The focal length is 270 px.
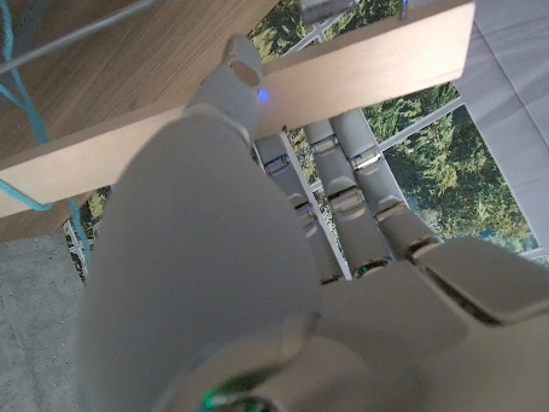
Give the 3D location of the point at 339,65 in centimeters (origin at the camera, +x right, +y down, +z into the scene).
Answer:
(3.0, -5.8, 12.2)

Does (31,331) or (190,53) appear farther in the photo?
(31,331)

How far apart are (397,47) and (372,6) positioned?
35.3cm

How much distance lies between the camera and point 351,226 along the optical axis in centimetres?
11.9

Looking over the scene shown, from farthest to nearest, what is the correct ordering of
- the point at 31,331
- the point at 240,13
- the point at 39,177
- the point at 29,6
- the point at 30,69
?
the point at 31,331, the point at 240,13, the point at 30,69, the point at 29,6, the point at 39,177

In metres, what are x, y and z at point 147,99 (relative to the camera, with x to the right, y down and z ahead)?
(-0.238, -0.183, 0.518)

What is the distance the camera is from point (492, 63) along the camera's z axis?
1.085ft

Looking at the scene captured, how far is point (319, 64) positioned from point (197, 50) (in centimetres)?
42.0

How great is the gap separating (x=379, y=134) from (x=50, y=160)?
0.378m

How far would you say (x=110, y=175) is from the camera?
17.3cm

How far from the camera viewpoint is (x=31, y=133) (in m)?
0.461

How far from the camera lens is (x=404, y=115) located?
1.244ft

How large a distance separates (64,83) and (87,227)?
0.481m

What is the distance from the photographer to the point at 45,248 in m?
0.816

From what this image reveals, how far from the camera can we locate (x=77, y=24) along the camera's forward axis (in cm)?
34.5

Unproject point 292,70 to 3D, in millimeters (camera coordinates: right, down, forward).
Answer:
(8, -56, 124)

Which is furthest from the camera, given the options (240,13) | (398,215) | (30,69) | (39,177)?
(240,13)

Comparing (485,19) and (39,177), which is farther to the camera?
(485,19)

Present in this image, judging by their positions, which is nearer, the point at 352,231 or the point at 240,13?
the point at 352,231

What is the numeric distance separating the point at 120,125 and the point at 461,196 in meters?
0.393

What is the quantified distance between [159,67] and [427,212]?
47.4cm

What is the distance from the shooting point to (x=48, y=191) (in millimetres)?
183

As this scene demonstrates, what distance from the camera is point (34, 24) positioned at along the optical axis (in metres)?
0.323
